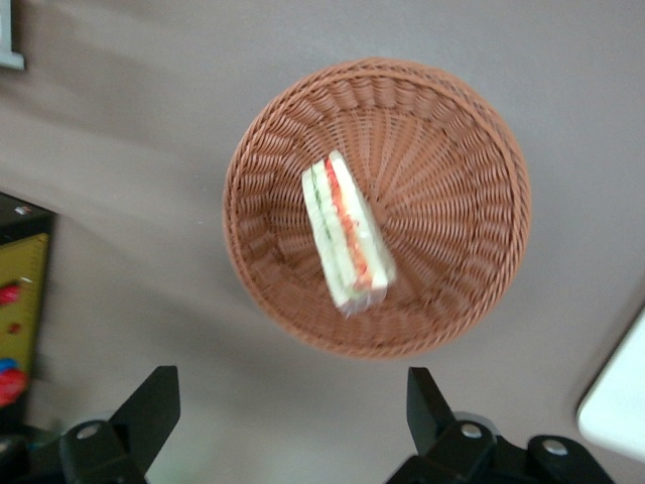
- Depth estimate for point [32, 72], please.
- roughly 0.423 m
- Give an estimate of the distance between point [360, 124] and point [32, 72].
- roughly 0.360 m
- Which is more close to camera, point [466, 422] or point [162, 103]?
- point [466, 422]
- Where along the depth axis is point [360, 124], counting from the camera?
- roughly 0.392 m
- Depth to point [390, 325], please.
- roughly 0.428 m
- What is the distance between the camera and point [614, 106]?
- roughly 0.377 m
